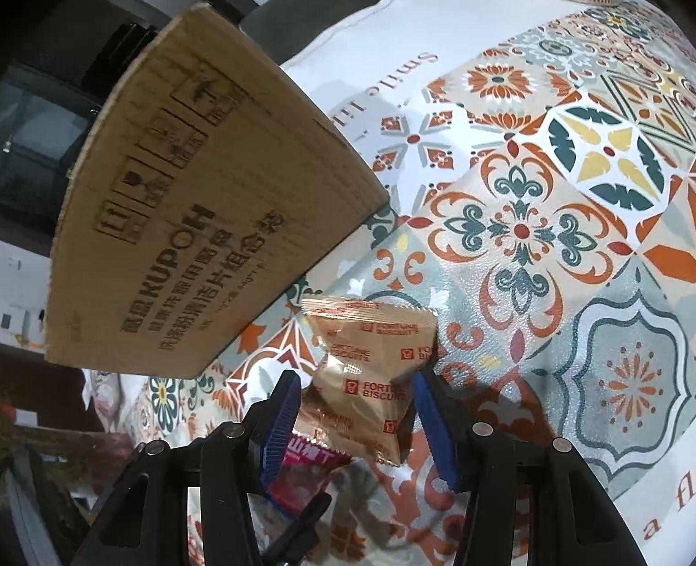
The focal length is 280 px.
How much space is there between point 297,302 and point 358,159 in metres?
0.101

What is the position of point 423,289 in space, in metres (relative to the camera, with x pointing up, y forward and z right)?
(-0.003, 0.146, 0.040)

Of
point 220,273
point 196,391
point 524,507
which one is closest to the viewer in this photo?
point 524,507

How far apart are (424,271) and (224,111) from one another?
0.123m

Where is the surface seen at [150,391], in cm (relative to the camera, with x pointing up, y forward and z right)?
(-14.2, 29.5, -27.1)

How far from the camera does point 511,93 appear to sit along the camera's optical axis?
145 millimetres

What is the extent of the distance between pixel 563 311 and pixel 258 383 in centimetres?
19.7

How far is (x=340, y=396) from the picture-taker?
4.51 inches

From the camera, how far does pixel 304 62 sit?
31.5cm

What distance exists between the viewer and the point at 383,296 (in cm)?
15.7

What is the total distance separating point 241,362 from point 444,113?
241 millimetres

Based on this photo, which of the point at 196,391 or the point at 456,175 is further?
the point at 196,391

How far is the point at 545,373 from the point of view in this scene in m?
0.102

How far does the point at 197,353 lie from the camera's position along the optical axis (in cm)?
20.1

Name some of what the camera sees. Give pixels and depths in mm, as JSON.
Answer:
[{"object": "gold biscuit packet", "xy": [374, 376], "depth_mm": 113}, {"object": "box", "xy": [205, 216], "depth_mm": 117}]

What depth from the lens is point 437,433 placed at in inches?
3.06

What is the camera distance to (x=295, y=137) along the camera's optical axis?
0.108 m

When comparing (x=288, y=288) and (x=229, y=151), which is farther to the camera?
(x=288, y=288)
